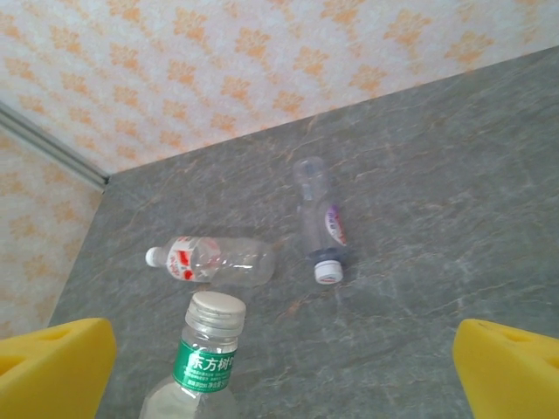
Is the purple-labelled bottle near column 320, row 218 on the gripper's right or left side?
Right

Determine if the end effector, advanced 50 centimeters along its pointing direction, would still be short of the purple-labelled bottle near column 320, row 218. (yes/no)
No

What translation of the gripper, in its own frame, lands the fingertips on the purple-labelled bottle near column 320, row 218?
Right by 4.6 centimeters; down by 12.9 centimeters; forward by 31.2 centimeters

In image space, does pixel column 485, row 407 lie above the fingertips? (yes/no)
No

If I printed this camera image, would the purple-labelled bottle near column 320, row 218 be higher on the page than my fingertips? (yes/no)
Yes

